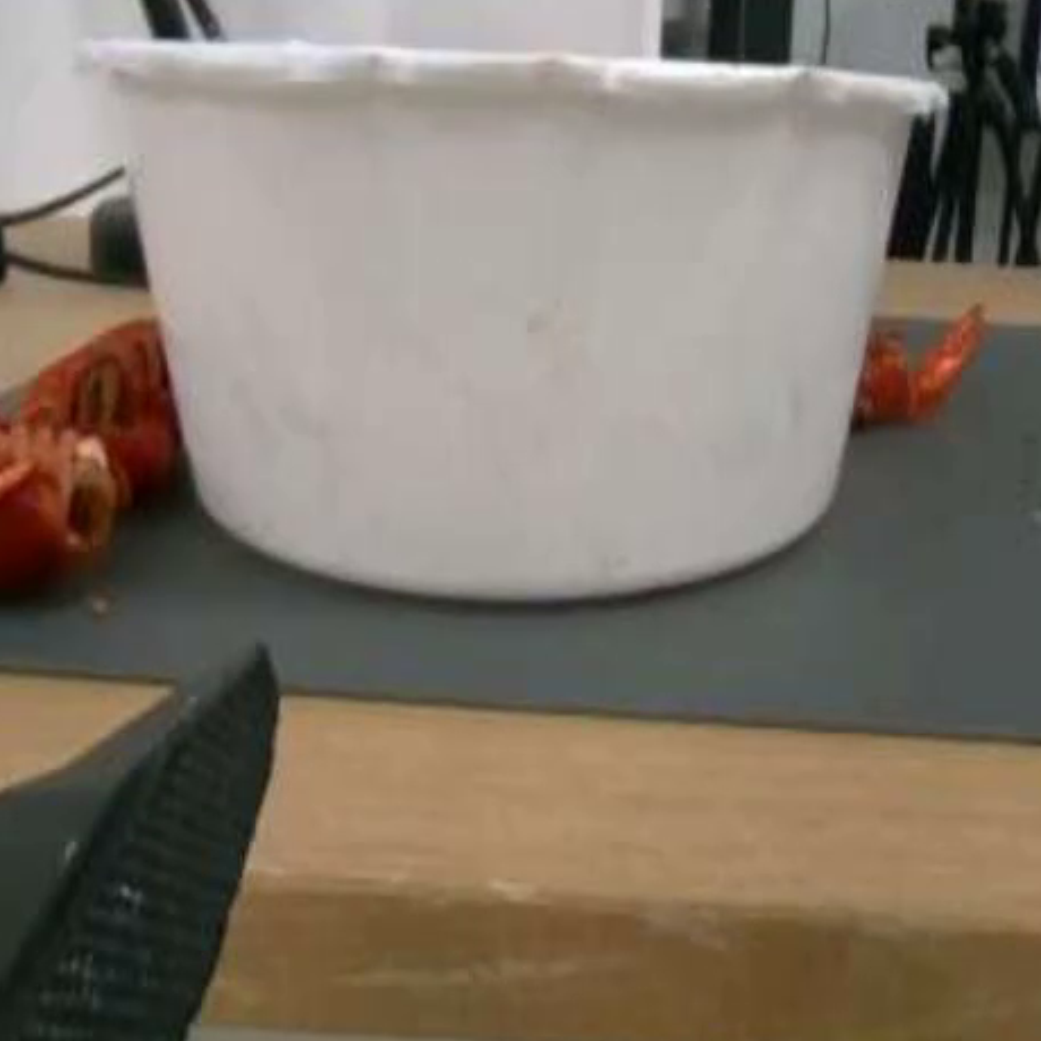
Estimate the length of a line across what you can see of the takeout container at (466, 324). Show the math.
Actual size ≈ 17.2 cm
Edges: (159, 311), (862, 342)
Size in pixels = √((862 − 159)² + (342 − 311)²) = 704 px
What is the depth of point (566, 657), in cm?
23.6
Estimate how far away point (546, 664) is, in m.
0.23
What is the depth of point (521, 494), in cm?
24.2
